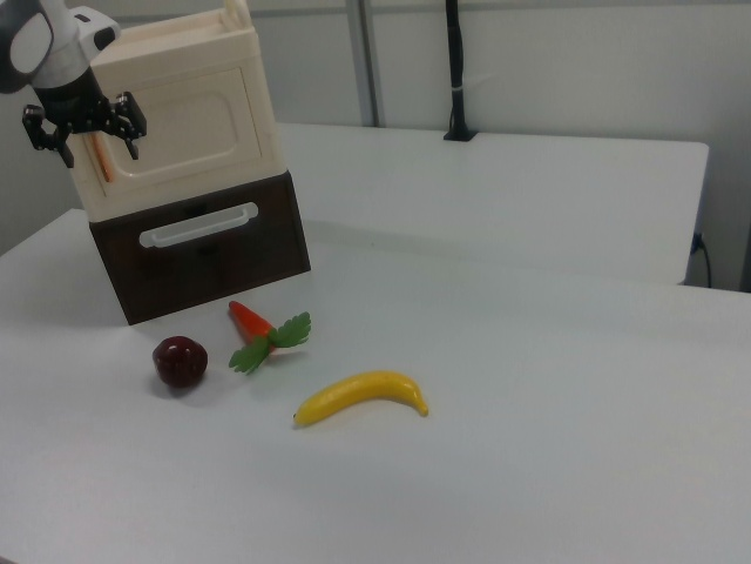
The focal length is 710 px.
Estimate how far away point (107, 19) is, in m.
0.889
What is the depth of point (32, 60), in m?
0.758
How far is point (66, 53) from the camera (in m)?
0.837
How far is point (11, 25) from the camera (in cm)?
72.4
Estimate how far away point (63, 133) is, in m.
0.957
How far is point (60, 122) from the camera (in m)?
0.948
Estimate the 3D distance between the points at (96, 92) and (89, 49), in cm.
6.3
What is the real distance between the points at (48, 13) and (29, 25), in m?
0.058
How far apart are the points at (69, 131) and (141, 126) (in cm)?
9.2
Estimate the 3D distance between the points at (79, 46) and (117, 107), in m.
0.110
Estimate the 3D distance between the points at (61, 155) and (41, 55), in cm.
25.1
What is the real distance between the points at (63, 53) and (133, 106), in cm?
13.9
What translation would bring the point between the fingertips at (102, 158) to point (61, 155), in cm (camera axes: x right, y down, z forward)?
-4.6, 0.2, -3.1
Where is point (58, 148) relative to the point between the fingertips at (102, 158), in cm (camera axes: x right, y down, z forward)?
-4.4, -0.5, -4.5
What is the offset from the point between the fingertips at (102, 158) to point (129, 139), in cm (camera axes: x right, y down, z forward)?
5.2, -2.0, -3.8
